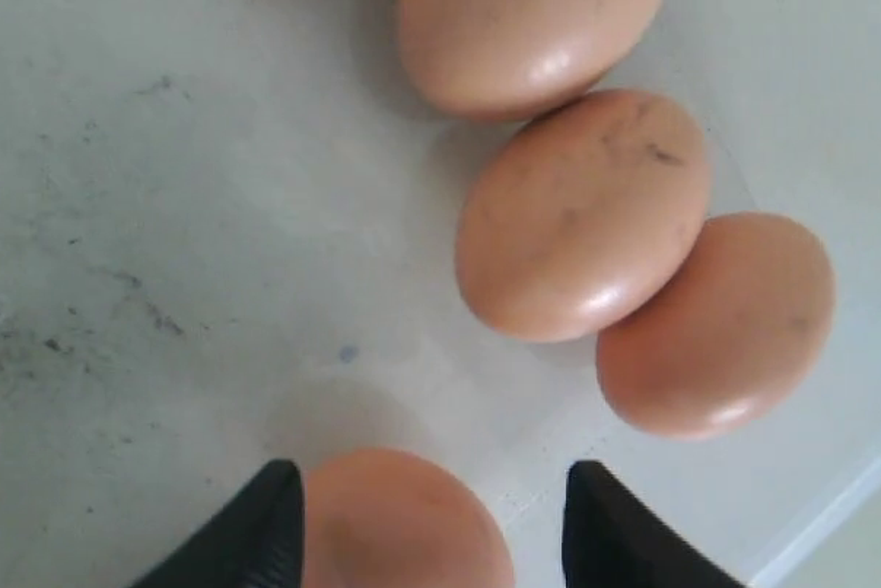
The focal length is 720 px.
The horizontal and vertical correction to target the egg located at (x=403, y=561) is 0.7 centimetres left and 1.6 centimetres down.
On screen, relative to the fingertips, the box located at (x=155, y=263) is higher.
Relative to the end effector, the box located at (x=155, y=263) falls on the left.
